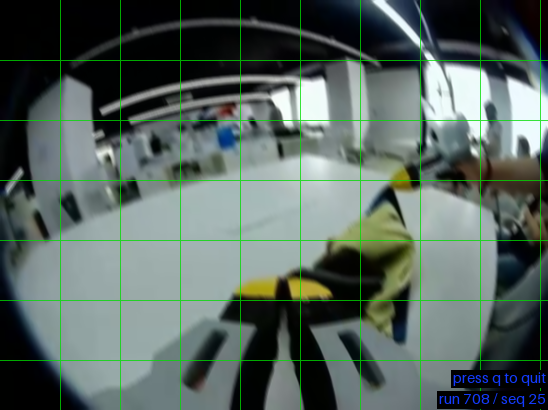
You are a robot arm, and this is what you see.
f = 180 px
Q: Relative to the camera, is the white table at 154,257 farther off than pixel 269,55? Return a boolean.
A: false
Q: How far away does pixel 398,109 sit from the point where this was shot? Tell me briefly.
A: Judging by eye, pixel 398,109 is 355.3 centimeters from the camera.
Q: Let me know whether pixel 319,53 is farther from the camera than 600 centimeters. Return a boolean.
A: false
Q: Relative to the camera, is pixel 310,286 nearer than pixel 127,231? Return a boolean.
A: true
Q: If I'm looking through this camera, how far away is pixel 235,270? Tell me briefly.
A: The distance from the camera to pixel 235,270 is 33.0 centimeters.
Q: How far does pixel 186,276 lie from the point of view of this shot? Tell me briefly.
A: Pixel 186,276 has a depth from the camera of 31.3 centimeters.
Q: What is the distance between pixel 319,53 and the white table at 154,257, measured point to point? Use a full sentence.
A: The distance of pixel 319,53 from the white table at 154,257 is about 485.6 centimeters.
